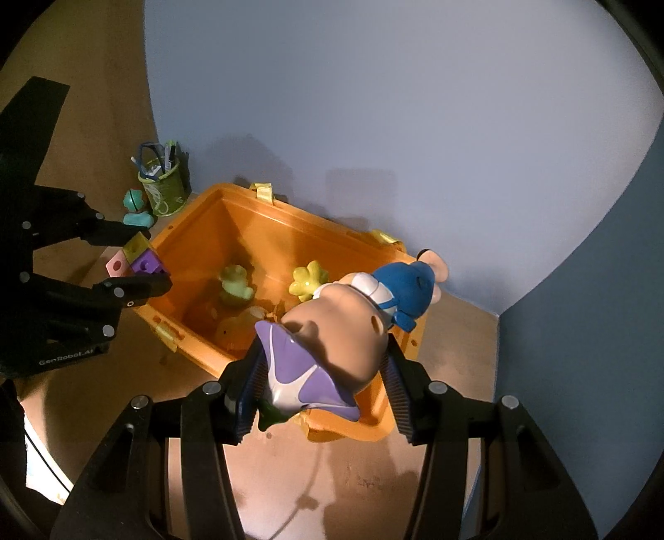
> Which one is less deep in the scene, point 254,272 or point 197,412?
point 197,412
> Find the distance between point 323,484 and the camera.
roughly 0.240 m
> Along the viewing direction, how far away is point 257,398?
roughly 0.084 m
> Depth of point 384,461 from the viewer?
roughly 0.266 m
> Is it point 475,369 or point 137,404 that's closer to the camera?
point 137,404
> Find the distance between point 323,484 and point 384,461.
roughly 0.085 m
